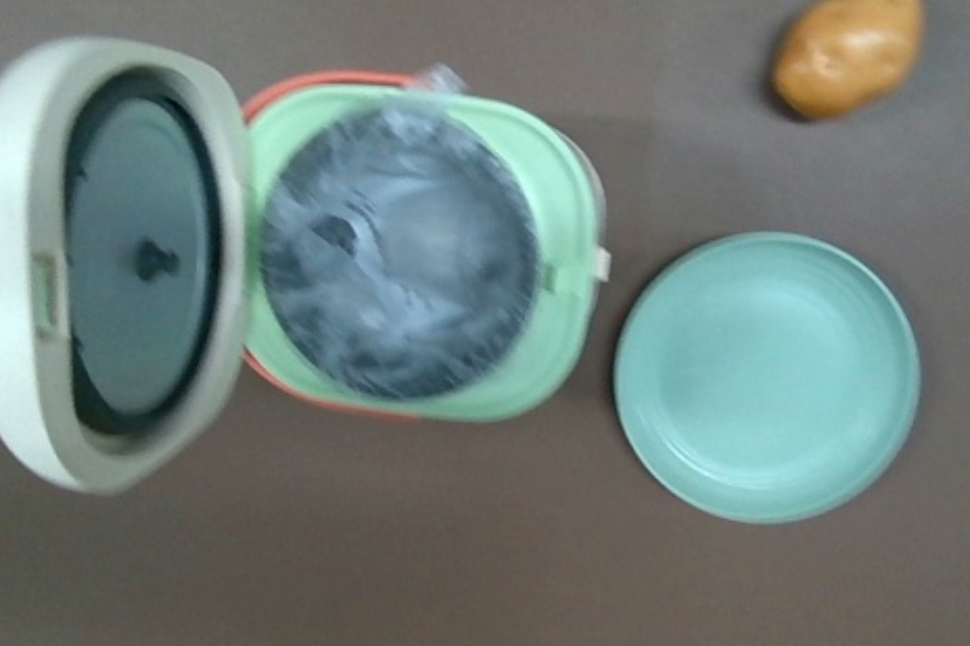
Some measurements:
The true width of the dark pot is 13.9 cm.
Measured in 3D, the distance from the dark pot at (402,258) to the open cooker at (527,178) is 7.0 cm.
